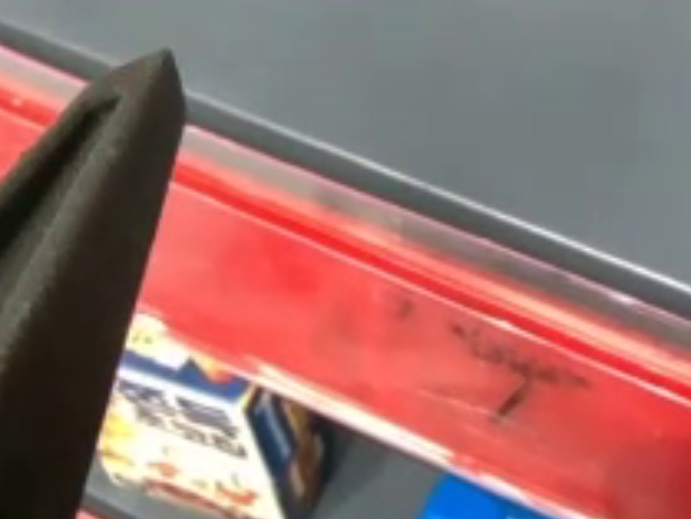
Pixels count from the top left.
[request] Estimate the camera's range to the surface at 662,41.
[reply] The depth is 19.7 centimeters.
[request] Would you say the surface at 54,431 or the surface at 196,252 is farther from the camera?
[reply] My answer is the surface at 196,252.
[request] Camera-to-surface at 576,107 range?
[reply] It's 19.1 centimeters away.
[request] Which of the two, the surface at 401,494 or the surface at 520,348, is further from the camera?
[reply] Farther: the surface at 401,494
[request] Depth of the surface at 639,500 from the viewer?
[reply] Close to 17.8 centimeters.
